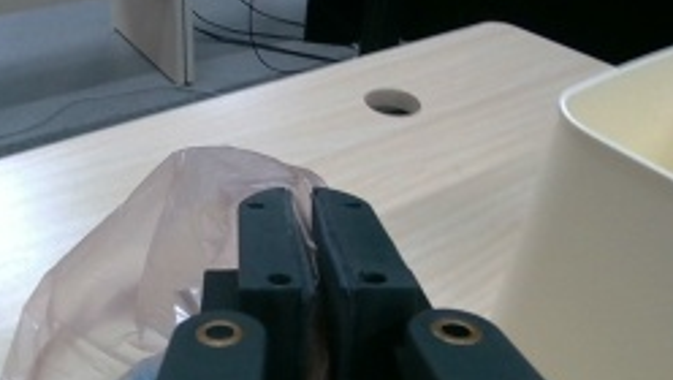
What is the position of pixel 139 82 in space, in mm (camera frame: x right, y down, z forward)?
(-631, -345, 1819)

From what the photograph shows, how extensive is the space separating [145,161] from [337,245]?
0.354 metres

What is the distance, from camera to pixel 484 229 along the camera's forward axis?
402 millimetres

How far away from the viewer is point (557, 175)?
9.53 inches

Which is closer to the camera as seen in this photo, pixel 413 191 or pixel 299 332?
pixel 299 332

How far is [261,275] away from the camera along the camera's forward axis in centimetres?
8.0

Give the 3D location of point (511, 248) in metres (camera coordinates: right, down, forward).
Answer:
(0.108, 0.037, 0.389)

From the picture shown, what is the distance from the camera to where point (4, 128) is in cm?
152.7

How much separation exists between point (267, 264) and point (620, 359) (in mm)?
214

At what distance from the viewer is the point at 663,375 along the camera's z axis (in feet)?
0.780

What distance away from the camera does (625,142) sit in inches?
12.08

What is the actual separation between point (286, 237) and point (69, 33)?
2271 millimetres

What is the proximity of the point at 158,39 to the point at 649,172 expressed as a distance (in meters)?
1.801

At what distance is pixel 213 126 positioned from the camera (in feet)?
1.526

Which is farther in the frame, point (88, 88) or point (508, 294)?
point (88, 88)

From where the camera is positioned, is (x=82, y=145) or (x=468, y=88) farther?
(x=468, y=88)

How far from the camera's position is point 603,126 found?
0.278m

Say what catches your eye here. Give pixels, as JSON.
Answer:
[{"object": "bag", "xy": [126, 278]}]
